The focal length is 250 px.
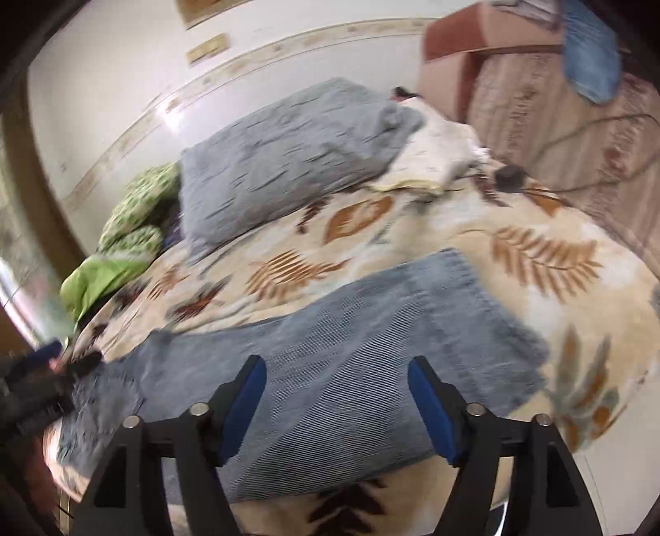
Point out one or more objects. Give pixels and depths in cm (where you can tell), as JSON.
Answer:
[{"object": "cream blanket", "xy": [433, 231], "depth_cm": 33.1}, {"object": "brown patterned sofa", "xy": [557, 103]}, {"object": "blue cloth", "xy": [590, 62]}, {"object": "grey pillow", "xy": [289, 157], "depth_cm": 49.6}, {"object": "white wall", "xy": [103, 103]}]

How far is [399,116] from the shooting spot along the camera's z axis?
1.449ft

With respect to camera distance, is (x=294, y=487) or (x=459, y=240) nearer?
(x=294, y=487)

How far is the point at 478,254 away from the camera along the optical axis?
0.848 feet

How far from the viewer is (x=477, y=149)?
1.549ft

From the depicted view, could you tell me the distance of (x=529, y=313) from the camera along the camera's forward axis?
183 millimetres

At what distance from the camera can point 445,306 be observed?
0.675ft

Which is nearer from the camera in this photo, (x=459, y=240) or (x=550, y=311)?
(x=550, y=311)

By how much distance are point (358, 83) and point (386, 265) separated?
926 mm

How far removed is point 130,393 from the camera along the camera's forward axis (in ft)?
0.782

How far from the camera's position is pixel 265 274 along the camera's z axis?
15.58 inches

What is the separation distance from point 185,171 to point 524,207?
82.8cm

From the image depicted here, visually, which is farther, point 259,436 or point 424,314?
point 424,314

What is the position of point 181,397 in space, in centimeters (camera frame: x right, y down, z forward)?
(-16.7, 11.7, 22.3)

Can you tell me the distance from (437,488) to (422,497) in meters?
0.012

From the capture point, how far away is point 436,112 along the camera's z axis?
499 mm

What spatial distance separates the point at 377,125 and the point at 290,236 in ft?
0.981

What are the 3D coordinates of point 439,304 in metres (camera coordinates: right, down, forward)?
(0.092, 0.012, 0.208)
